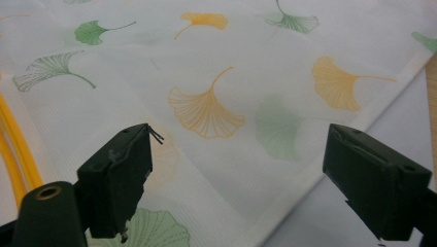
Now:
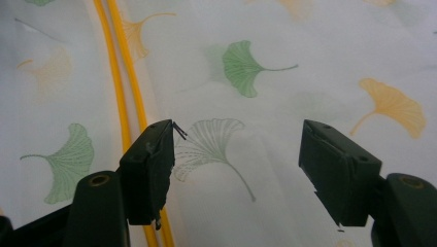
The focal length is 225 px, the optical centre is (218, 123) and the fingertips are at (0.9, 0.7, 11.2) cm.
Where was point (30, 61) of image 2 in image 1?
out of view
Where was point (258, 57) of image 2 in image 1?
[103, 25]
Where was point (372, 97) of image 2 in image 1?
[190, 20]
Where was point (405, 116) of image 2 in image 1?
[215, 22]
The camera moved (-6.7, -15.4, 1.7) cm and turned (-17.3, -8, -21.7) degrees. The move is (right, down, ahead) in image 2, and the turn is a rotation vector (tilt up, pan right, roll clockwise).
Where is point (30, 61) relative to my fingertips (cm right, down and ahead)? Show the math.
Same point in image 1: out of view, so can't triangulate
Estimated depth ≈ 19.0 cm
Right of the camera = (x − centre x) × depth ÷ focal length = (30 − 218) × 19.0 ÷ 225 = -15.9 cm
Down from the camera = (y − centre y) × depth ÷ focal length = (61 − 123) × 19.0 ÷ 225 = -5.2 cm
Offset = (right, down, depth) − fingertips = (-15.9, -5.2, 19.0) − (0.9, 0.7, 11.2) = (-16.8, -5.9, 7.8) cm
Between the fingers? no
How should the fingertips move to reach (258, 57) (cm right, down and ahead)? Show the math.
Same point in image 1: (103, 25)
Lens distortion: small
Corrected for the turn = (103, 25) rotated by (17.3, 8, 21.7) degrees = (183, -101)
Shift in y = -101 − 57 = -158 px
Pixels from centre = -101 − 123 = -224 px
Depth = (focal length × move down − pixels from centre × move ahead) ÷ shift = (225 × (-15.4) − (-224) × 1.7) ÷ (-158) = (-3465 − (-380.8)) ÷ (-158) = -3084.2 ÷ (-158) = 19.5 cm
Right of the camera = (x − centre x) × depth ÷ focal length = (258 − 218) × 19.5 ÷ 225 = 3.5 cm
Down from the camera = (y − centre y) × depth ÷ focal length = (57 − 123) × 19.5 ÷ 225 = -5.7 cm
Offset = (right, down, depth) − fingertips = (3.5, -5.7, 19.5) − (0.9, 0.7, 11.2) = (2.6, -6.4, 8.3) cm
Between the fingers? no
